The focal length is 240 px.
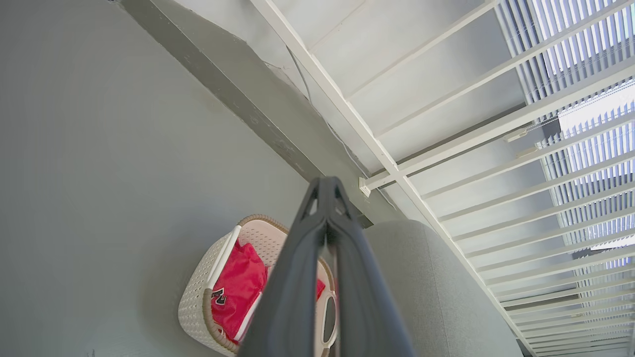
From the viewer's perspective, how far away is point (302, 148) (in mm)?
822

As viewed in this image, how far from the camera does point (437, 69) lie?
921 mm

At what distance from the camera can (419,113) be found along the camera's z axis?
81.6cm

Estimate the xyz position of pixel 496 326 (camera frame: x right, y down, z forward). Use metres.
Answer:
(0.515, 0.447, 0.668)

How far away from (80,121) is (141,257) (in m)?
0.267

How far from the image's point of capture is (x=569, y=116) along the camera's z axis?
81.0 centimetres

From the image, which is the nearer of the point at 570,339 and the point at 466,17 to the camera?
the point at 466,17

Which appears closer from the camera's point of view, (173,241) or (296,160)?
(173,241)

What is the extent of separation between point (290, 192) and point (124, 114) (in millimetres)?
472

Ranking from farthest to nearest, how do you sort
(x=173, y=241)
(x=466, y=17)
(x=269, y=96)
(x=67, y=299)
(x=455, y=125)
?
(x=455, y=125)
(x=269, y=96)
(x=466, y=17)
(x=173, y=241)
(x=67, y=299)

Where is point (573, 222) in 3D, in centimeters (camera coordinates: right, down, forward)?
(119.6, 23.9, 107.1)

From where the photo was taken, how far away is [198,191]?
21.38 inches

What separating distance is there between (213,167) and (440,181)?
3.428 feet

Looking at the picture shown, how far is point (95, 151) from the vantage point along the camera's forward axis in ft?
1.367

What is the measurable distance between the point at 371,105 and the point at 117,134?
2.905ft

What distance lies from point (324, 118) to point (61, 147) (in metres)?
0.852

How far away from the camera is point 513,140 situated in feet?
2.968

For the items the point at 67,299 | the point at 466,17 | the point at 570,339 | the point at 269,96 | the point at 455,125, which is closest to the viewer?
the point at 67,299

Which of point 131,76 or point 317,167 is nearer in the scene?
point 131,76

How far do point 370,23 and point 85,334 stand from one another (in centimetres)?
106.4

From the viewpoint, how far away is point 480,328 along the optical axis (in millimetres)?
579

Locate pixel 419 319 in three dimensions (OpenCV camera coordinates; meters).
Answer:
(0.222, 0.322, 0.519)

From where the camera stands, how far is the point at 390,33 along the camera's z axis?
0.871 meters
